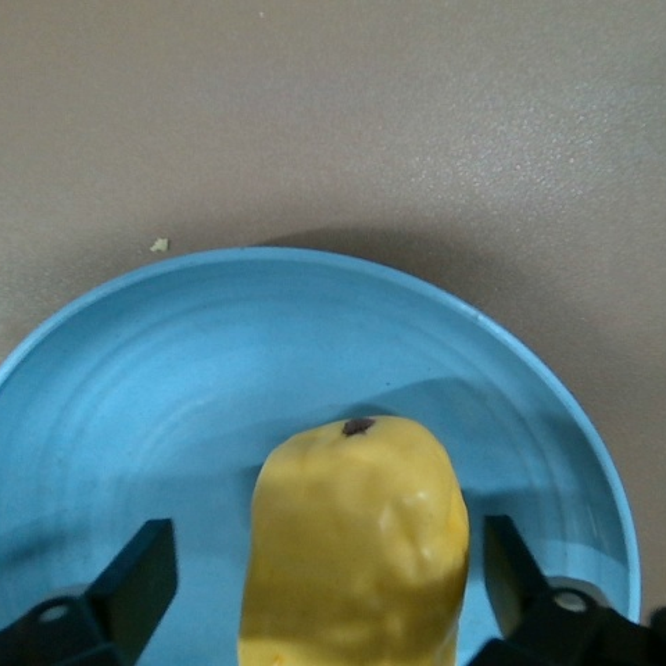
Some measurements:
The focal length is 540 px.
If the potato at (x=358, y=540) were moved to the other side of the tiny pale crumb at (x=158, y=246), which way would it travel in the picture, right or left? Left
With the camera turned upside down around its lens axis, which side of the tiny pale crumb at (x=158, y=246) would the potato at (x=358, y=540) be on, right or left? Left
